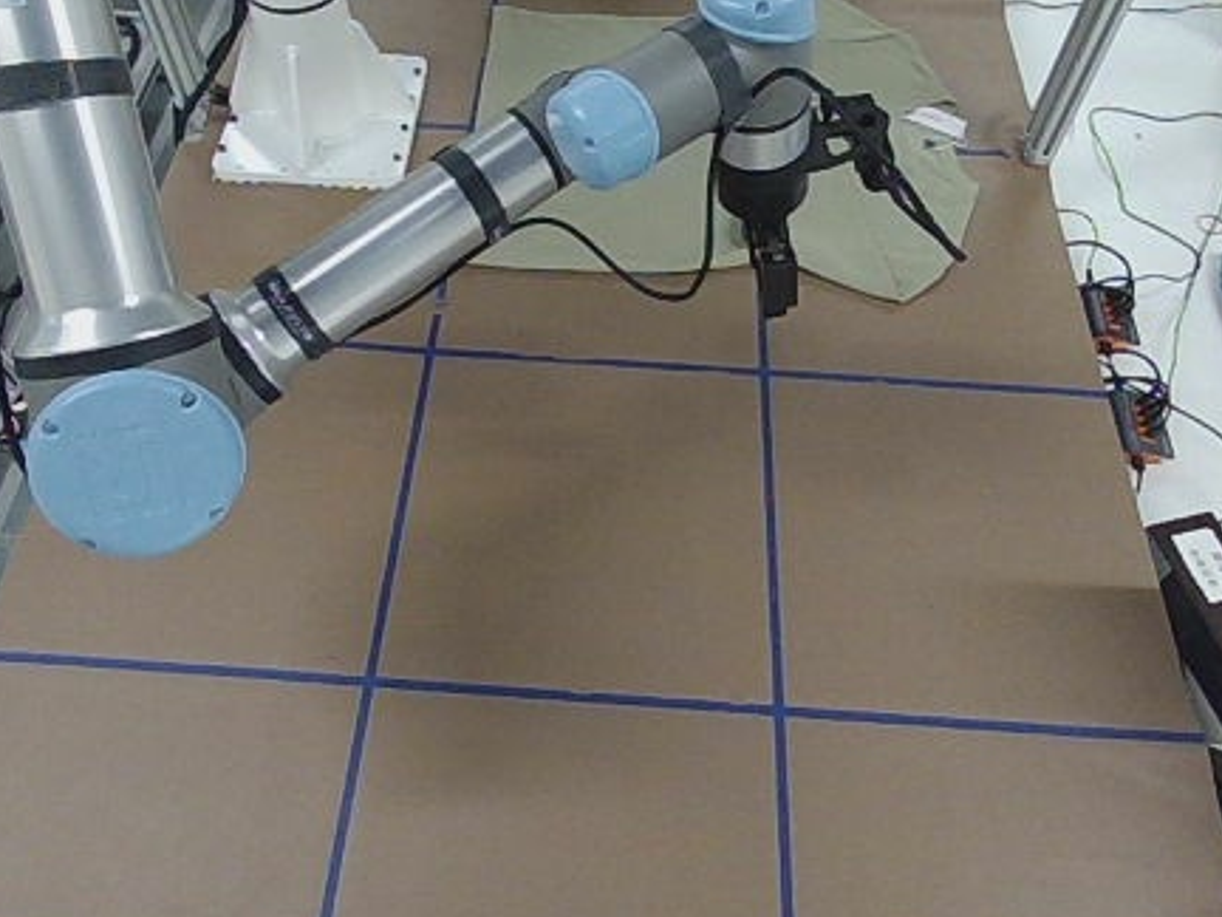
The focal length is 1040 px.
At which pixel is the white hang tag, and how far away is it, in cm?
(926, 117), 149.2 cm
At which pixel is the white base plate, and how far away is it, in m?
(315, 103), 1.381 m
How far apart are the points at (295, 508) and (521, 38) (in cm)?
83.2
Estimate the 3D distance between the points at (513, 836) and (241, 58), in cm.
104.3
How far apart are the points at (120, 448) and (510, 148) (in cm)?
36.0
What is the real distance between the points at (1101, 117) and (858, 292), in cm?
66.8
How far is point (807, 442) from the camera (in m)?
1.180
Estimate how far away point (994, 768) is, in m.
0.976
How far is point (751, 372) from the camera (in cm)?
124.0
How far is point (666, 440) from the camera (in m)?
1.180
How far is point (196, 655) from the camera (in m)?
1.034
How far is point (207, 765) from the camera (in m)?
0.976
